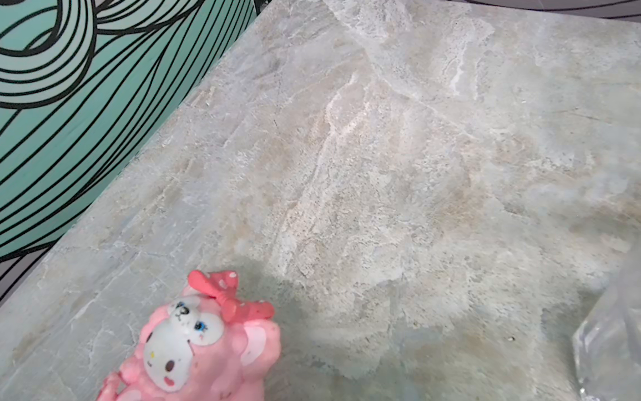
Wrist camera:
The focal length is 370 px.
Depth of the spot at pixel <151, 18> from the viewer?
About 33.6 centimetres.
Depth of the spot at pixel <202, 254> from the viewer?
About 21.5 centimetres.
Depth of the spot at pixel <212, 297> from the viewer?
About 15.4 centimetres.
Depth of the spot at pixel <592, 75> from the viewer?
About 27.6 centimetres.
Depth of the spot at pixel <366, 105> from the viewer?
About 28.2 centimetres.
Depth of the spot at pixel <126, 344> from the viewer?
About 18.7 centimetres.
